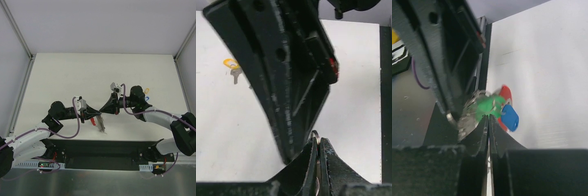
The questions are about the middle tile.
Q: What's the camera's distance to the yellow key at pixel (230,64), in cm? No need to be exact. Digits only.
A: 56
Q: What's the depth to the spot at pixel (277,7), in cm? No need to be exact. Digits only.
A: 15
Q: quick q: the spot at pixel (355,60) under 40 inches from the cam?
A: Yes
